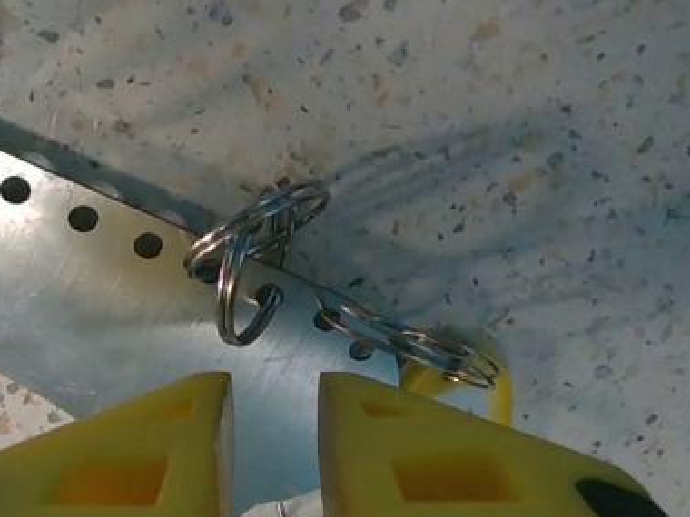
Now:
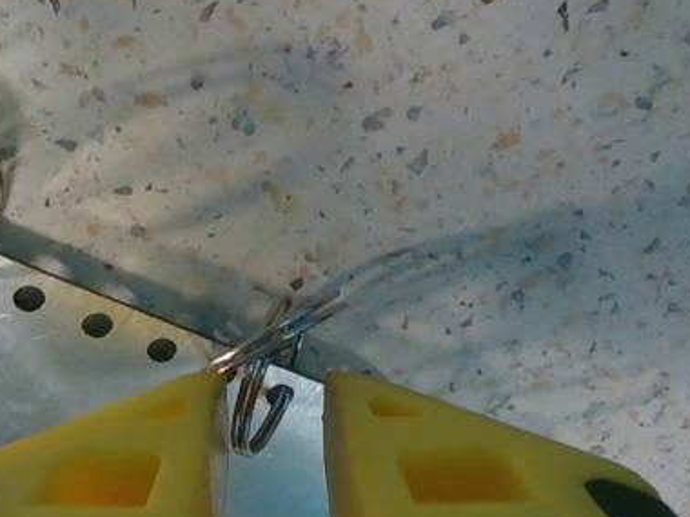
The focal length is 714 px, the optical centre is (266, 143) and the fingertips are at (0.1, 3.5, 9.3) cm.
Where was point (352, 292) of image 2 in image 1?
[340, 194]
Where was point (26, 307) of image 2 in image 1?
[12, 199]
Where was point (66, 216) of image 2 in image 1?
[50, 111]
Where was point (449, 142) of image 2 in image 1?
[428, 33]
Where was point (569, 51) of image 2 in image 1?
out of view
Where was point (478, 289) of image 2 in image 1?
[468, 191]
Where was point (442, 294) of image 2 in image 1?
[431, 197]
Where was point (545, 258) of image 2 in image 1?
[535, 158]
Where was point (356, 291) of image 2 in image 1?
[344, 192]
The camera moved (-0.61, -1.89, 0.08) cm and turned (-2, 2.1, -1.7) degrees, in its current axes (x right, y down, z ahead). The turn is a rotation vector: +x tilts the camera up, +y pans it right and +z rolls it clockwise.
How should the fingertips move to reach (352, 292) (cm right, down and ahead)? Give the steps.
Match in image 1: (340, 194)
Lens distortion: small
Without the rotation = (340, 194) rotated by (2, -2.1, 1.7) degrees = (312, 171)
Disparity in y = 171 - 292 = -121 px
Pixels from centre = 171 - 143 = 28 px
Depth = (focal length * move down - pixels from centre * move ahead) / disparity = (714 * (-1.89) - 28 * 0.08) / (-121) = (-1349.46 - 2.24) / (-121) = -1351.7 / (-121) = 11.2 cm
Right of the camera = (x - centre x) * depth / focal length = (352 - 266) * 11.2 / 714 = 1.3 cm
Down from the camera = (y - centre y) * depth / focal length = (292 - 143) * 11.2 / 714 = 2.3 cm
From the fingertips = (right, down, depth) - fingertips = (1.3, 2.3, 11.2) - (0.1, 3.5, 9.3) = (1.2, -1.2, 1.9) cm
Would the fingertips close on that exact spot? no
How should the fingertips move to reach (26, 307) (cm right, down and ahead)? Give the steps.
Match in image 1: (12, 199)
Lens distortion: small
Without the rotation = (12, 199) rotated by (2, -2.1, 1.7) degrees = (-19, 167)
Disparity in y = 167 - 307 = -140 px
Pixels from centre = 167 - 143 = 24 px
Depth = (focal length * move down - pixels from centre * move ahead) / disparity = (714 * (-1.89) - 24 * 0.08) / (-140) = (-1349.46 - 1.92) / (-140) = -1351.38 / (-140) = 9.7 cm
Right of the camera = (x - centre x) * depth / focal length = (26 - 266) * 9.7 / 714 = -3.3 cm
Down from the camera = (y - centre y) * depth / focal length = (307 - 143) * 9.7 / 714 = 2.2 cm
From the fingertips = (right, down, depth) - fingertips = (-3.3, 2.2, 9.7) - (0.1, 3.5, 9.3) = (-3.4, -1.3, 0.4) cm
Would the fingertips close on that exact spot? maybe
